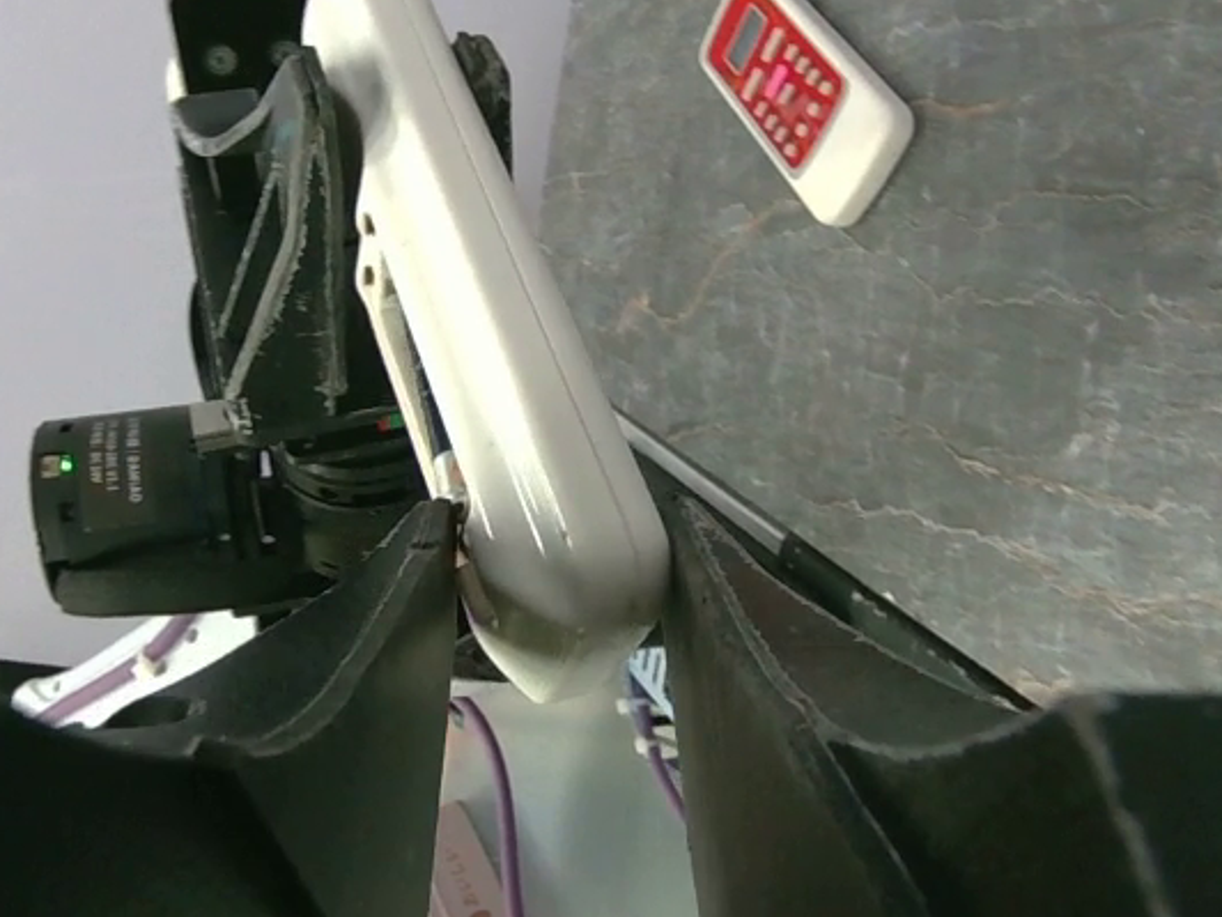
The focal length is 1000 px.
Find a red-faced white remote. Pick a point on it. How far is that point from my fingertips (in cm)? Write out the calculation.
Where the fingertips would meet: pixel (560, 519), depth ≈ 14.9 cm
Red-faced white remote: pixel (828, 120), depth ≈ 38.9 cm
Forward = object depth - fingertip depth = 38.9 - 14.9 = 24.0 cm
Right of the fingertips ≈ 10.3 cm
Down from the fingertips ≈ -12.8 cm
Distance = √(forward² + right² + down²) = √(24.0² + 10.3² + (-12.8)²) = 29.1 cm
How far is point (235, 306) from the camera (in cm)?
20.6
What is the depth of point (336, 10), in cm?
17.0
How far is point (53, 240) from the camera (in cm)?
59.1
